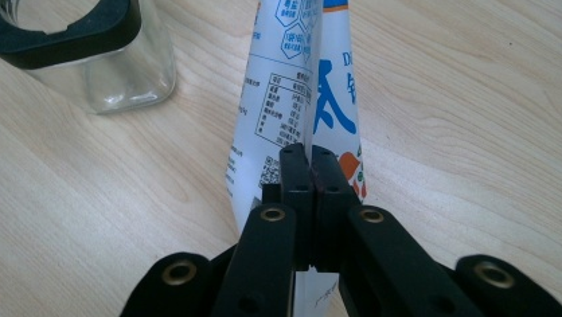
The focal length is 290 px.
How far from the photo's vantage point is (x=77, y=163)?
0.668 feet

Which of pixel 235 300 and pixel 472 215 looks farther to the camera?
pixel 472 215

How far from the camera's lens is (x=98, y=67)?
16.1 cm

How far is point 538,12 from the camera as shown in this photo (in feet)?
0.785

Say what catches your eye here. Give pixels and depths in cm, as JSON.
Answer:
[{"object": "jar", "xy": [97, 58], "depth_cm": 15.2}]

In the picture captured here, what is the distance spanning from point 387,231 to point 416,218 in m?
0.147

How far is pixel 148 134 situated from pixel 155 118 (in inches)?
0.51

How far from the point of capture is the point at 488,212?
0.651ft

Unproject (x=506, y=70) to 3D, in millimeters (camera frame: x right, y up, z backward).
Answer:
(175, 69, -226)

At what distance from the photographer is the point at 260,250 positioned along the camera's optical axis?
62 mm

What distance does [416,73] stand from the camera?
0.738 feet

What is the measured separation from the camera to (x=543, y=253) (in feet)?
0.630

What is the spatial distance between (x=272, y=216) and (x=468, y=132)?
0.199m

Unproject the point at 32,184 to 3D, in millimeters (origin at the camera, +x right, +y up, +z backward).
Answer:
(-172, -18, -199)

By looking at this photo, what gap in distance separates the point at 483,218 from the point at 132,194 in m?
0.240

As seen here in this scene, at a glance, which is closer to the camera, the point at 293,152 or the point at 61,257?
the point at 293,152

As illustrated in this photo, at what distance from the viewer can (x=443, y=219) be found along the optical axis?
19.7 cm

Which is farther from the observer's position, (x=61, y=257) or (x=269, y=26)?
(x=61, y=257)
